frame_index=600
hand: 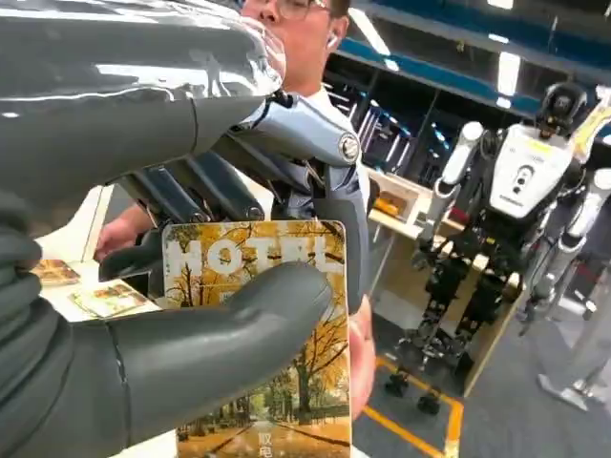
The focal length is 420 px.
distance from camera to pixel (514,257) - 1.82 meters
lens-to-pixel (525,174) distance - 1.68 meters
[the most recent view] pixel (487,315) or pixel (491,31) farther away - Pixel (491,31)
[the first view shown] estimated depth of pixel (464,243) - 1.88 meters
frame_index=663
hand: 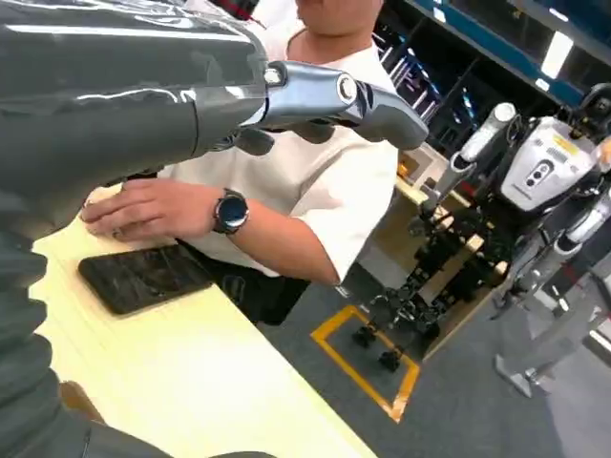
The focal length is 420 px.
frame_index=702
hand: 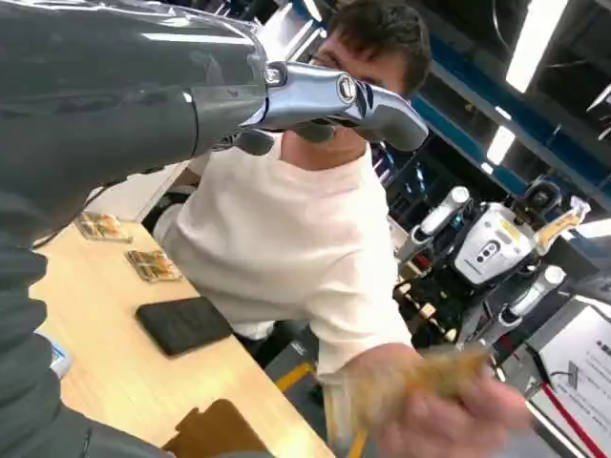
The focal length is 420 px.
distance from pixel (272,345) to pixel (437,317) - 1.29 meters
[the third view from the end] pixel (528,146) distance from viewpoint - 1.68 meters
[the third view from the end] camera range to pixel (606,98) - 1.56 meters
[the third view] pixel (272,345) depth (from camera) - 1.04 meters
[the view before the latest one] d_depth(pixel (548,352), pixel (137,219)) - 2.48 meters
